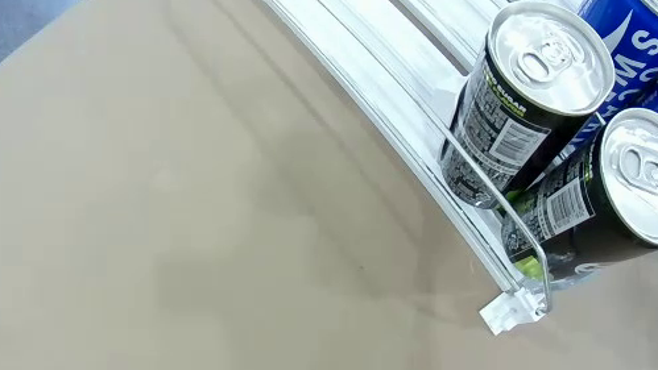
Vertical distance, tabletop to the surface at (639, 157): 0.126 meters
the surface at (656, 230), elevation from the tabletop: 0.124 meters
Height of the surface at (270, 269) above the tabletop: 0.000 meters
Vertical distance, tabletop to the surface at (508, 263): 0.018 meters
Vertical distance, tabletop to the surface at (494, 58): 0.125 meters
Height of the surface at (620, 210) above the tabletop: 0.125 meters
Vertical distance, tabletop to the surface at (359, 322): 0.000 meters
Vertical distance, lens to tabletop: 0.264 meters
